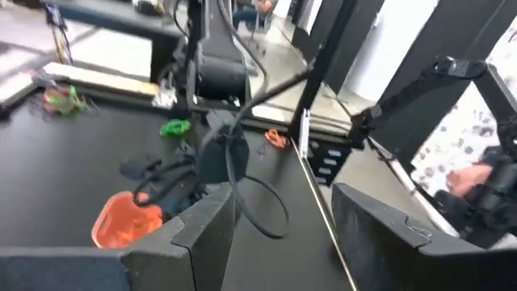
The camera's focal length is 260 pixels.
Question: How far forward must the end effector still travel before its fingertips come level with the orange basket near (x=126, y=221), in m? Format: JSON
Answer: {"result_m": 0.261}

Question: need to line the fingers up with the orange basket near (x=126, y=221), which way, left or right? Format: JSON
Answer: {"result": "left"}

